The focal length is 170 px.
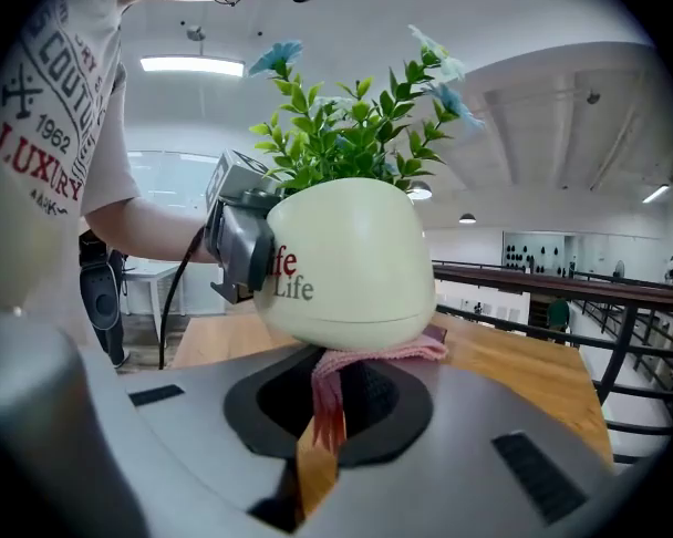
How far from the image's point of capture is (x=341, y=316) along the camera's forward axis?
8.8 centimetres

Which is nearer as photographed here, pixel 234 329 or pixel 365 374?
pixel 365 374

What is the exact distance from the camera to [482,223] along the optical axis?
4076 mm

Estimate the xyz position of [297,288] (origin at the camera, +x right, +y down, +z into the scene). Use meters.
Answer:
(-0.023, 0.012, 0.098)

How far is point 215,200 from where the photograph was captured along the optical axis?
0.391 ft

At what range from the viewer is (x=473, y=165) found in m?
2.968

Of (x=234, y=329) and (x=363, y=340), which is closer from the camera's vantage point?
(x=363, y=340)

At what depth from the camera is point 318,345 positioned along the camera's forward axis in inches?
3.85

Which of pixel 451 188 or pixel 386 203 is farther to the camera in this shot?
pixel 451 188

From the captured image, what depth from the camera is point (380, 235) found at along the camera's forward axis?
0.090 m

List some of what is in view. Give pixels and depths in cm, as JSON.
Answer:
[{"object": "pink cloth", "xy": [330, 381], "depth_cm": 9.2}, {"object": "pot", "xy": [352, 262], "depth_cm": 8.8}]

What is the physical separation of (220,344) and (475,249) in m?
6.260

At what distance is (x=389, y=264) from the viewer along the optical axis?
0.089 meters

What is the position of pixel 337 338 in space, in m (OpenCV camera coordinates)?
(0.000, 0.038, 0.090)

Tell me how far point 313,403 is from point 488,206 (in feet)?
20.176

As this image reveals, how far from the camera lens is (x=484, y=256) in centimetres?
423.8

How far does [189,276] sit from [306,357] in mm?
2859

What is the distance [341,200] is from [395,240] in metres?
0.039
